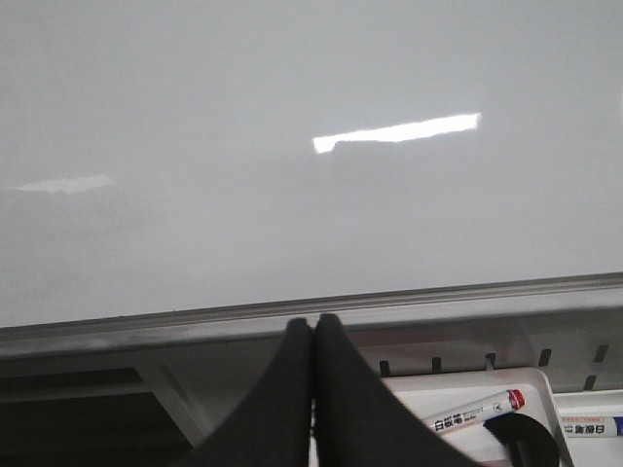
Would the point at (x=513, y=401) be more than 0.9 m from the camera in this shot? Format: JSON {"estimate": false}
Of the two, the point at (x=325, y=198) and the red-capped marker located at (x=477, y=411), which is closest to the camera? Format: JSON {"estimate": "point at (x=325, y=198)"}
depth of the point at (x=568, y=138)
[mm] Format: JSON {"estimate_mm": 251}
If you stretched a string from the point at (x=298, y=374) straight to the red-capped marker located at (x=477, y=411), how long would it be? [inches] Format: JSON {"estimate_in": 13.5}
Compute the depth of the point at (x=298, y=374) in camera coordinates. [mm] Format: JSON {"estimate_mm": 86}
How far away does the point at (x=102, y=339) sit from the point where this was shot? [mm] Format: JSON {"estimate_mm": 298}
